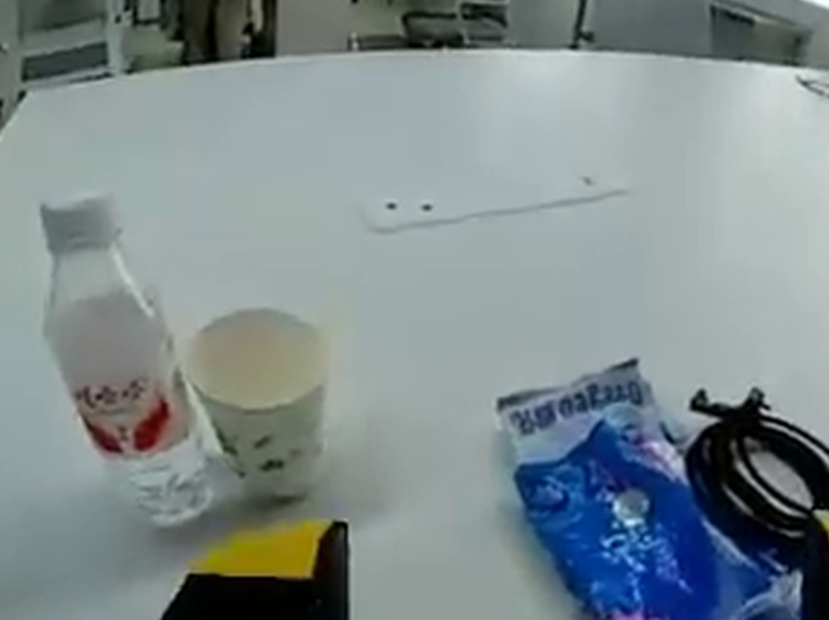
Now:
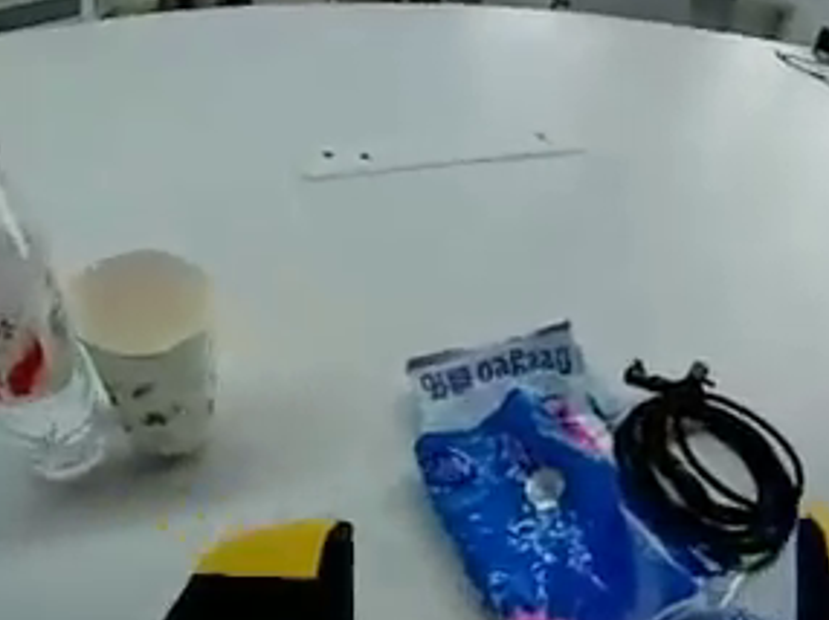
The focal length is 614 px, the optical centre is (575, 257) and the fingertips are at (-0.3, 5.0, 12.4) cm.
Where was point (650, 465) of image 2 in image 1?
[720, 482]
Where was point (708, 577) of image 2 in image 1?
[778, 576]
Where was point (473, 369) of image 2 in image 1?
[556, 405]
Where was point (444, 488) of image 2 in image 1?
[543, 512]
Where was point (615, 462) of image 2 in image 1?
[688, 481]
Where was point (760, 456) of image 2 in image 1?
[814, 469]
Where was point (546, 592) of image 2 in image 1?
[641, 596]
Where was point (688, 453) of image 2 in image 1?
[752, 470]
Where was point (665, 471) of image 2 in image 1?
[734, 487]
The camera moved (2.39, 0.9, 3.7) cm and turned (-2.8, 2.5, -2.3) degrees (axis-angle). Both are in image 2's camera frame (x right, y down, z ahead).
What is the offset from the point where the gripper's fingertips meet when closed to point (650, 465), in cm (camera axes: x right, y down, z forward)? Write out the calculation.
Same point in image 1: (720, 482)
Lens distortion: too large to triangulate
Estimated depth: about 28.7 cm
Right of the camera: about 3.7 cm
Down from the camera: about 10.2 cm
Offset = (right, down, depth) - fingertips = (3.7, 10.2, 28.7) - (-0.3, 5.0, 12.4) = (4.0, 5.2, 16.3) cm
Would the fingertips close on that exact spot? no
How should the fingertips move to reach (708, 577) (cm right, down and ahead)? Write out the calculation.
Same point in image 1: (778, 576)
Lens distortion: too large to triangulate
Estimated depth: about 23.9 cm
Right of the camera: about 5.9 cm
Down from the camera: about 14.1 cm
Offset = (right, down, depth) - fingertips = (5.9, 14.1, 23.9) - (-0.3, 5.0, 12.4) = (6.2, 9.1, 11.5) cm
Would the fingertips close on that exact spot? no
